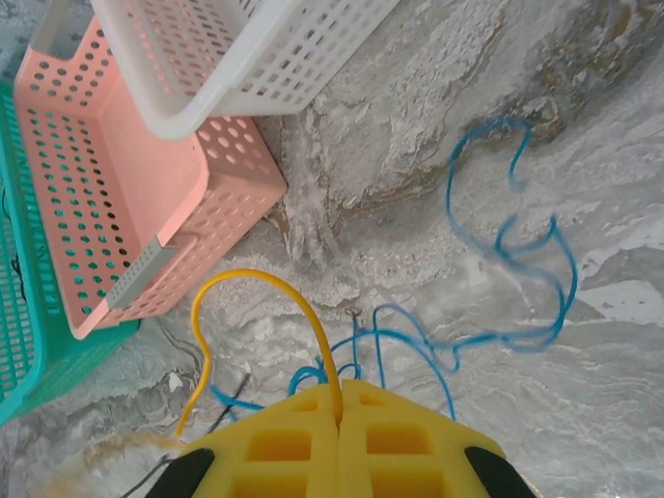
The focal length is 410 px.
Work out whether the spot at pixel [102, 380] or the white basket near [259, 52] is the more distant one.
spot at pixel [102, 380]
